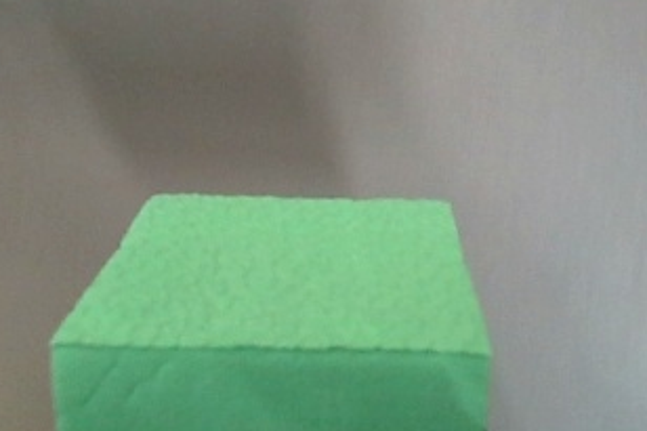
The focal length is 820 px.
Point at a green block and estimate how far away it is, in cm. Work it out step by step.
Position in the image: (274, 364)
Edges: (57, 424), (484, 424)
Apparent size = 484 - 57 = 427 px
True size: about 5.9 cm
Depth = focal length * true size / apparent size = 820 * 5.9 / 427 = 11.3 cm
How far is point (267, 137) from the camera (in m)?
0.259
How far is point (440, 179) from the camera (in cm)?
25.8
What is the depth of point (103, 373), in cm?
11.0
